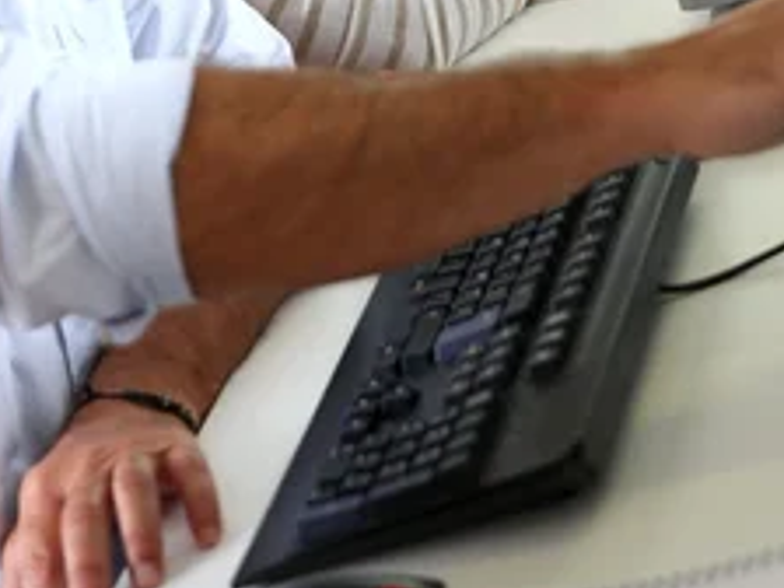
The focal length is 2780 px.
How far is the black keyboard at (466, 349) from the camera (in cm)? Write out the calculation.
Endpoints: (235, 587), (694, 164)
Physical size ≈ 31.0 cm
Apparent size = √((694 − 235)² + (587 − 164)²) = 624 px
Depth = focal length × physical size / apparent size = 2780 × 31.0 / 624 = 138.1 cm
